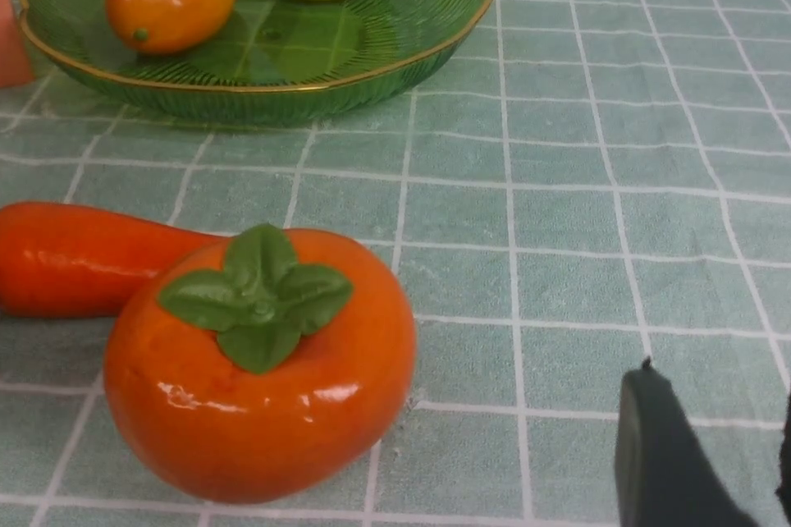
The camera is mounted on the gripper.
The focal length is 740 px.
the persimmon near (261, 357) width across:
8.9 centimetres
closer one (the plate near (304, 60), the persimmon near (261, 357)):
the persimmon
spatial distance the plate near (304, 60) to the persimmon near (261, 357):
25.8 centimetres
